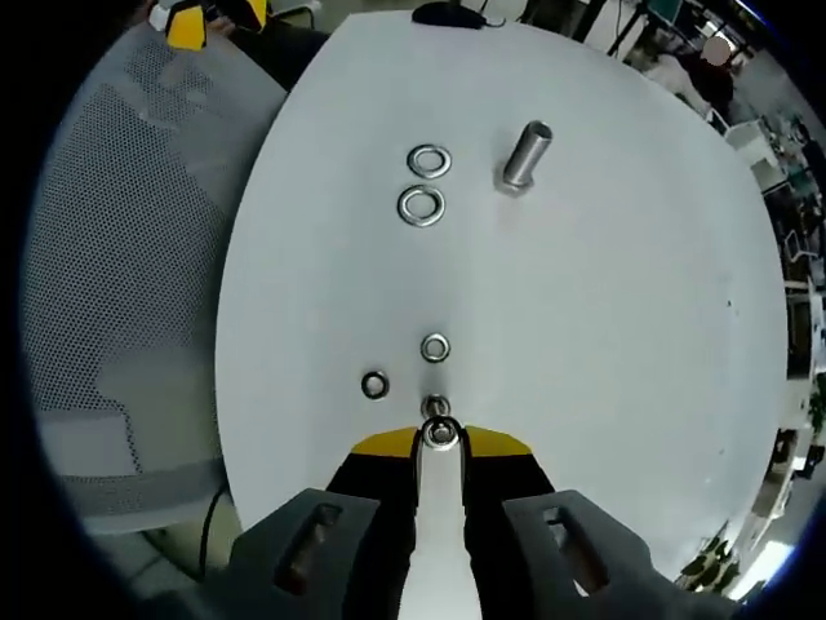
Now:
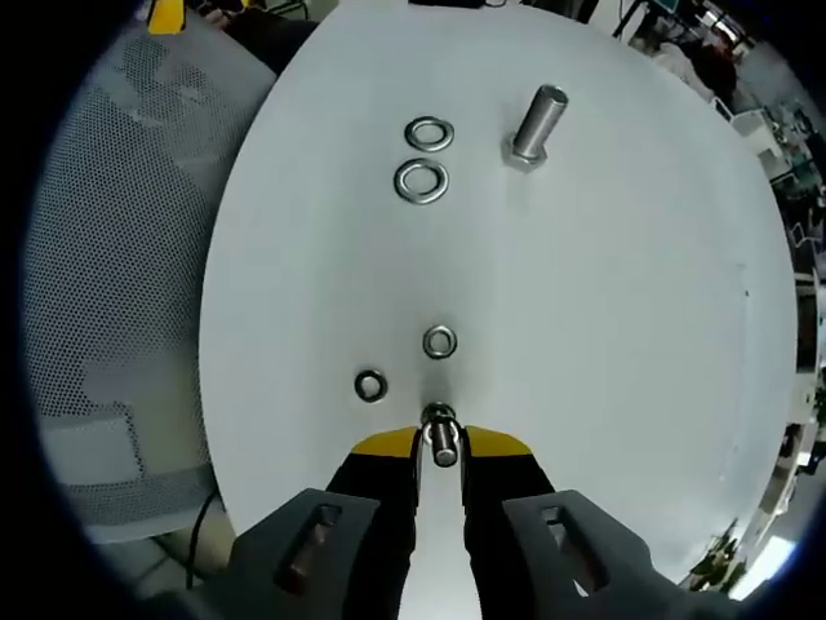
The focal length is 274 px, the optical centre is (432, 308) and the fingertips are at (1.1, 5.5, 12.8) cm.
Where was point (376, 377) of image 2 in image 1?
[380, 378]
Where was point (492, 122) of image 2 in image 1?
[485, 147]
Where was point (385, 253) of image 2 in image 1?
[388, 270]
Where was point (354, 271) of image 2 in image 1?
[361, 285]
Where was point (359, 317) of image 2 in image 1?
[365, 325]
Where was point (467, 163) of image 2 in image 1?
[463, 188]
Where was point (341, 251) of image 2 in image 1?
[349, 267]
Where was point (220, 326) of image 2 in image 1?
[235, 329]
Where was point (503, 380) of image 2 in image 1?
[492, 382]
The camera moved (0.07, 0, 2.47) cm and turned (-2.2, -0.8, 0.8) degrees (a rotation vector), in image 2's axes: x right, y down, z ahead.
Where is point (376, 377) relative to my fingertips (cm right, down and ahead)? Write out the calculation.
Match in image 1: (380, 378)
Lens distortion: small
With the camera's turn undone = (380, 378) rotated by (2.2, 0.8, -0.8) degrees = (385, 367)
Shift in y = 367 - 377 = -10 px
Pixels from centre = 367 - 308 = 59 px
Depth = (focal length * move down - pixels from centre * move ahead) / shift = (274 * 0 - 59 * 2.47) / (-10) = (0 - 145.73) / (-10) = -145.73 / (-10) = 14.6 cm
Right of the camera ~ -3.1 cm
Down from the camera ~ 3.9 cm
From the fingertips = (right, down, depth) - fingertips = (-3.1, 3.9, 14.6) - (1.1, 5.5, 12.8) = (-4.2, -1.6, 1.8) cm
Between the fingers? no
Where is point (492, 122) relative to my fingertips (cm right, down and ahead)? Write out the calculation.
Match in image 1: (485, 147)
Lens distortion: too large to triangulate
Estimated depth ~ 17.8 cm
Right of the camera ~ 4.8 cm
Down from the camera ~ -14.9 cm
From the fingertips = (right, down, depth) - fingertips = (4.8, -14.9, 17.8) - (1.1, 5.5, 12.8) = (3.7, -20.4, 5.0) cm
Between the fingers? no
